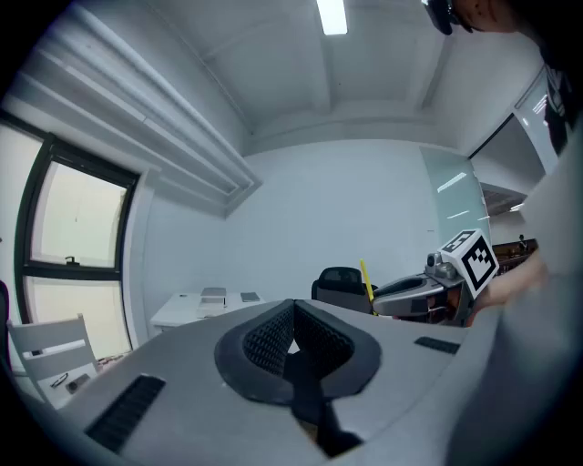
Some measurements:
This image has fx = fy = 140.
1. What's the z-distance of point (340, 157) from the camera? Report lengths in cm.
135.0 cm
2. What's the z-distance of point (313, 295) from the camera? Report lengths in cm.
102.6 cm
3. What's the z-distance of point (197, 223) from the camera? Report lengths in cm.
127.9 cm
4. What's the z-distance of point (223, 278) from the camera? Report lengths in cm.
151.8 cm
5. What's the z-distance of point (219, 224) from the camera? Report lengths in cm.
157.9 cm
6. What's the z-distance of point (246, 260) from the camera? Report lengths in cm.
146.5 cm
